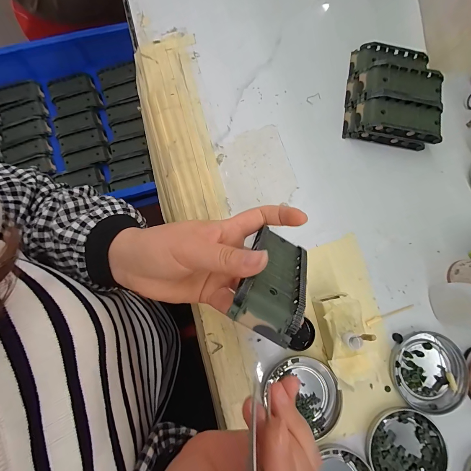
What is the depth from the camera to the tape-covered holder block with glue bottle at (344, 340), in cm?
25.8
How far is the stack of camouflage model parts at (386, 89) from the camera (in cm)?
31.5
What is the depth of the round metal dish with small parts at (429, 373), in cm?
27.2
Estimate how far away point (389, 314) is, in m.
0.282
